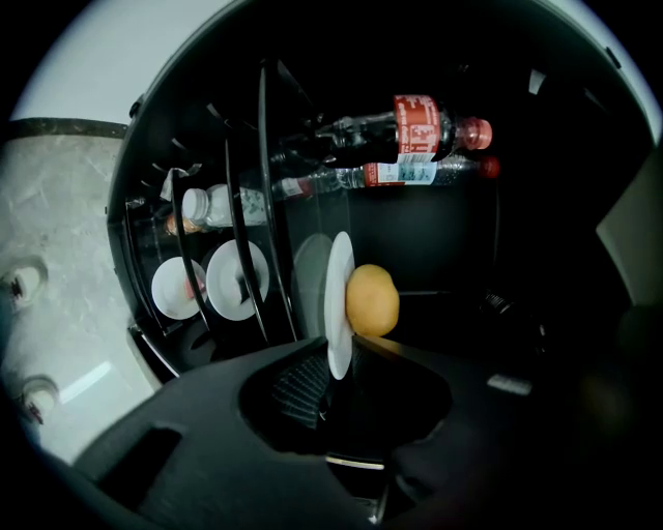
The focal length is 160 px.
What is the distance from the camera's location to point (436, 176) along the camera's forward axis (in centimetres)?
15.9

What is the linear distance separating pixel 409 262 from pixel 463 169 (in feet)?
0.646

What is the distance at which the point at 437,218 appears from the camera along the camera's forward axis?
0.255 meters

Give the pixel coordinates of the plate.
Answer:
(339, 290)

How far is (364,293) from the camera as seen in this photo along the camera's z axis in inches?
6.37

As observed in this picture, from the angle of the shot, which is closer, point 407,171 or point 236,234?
point 236,234

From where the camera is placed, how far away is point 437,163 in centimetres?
14.5

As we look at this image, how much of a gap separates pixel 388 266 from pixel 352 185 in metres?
0.187

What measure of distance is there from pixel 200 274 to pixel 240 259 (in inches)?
5.73

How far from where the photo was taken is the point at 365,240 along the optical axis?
0.301 metres

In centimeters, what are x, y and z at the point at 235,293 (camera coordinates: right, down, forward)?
(-17.3, 5.3, 24.4)

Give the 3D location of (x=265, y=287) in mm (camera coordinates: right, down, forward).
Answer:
(-142, 50, 305)

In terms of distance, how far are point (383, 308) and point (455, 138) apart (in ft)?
0.568

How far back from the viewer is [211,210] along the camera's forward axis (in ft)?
0.575

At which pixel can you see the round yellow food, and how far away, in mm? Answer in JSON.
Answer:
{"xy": [372, 301], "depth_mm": 158}

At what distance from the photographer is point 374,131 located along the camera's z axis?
0.098 m

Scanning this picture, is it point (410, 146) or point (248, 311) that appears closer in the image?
point (410, 146)

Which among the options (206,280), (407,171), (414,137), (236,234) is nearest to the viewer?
(414,137)

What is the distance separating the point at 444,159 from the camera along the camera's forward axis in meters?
0.142
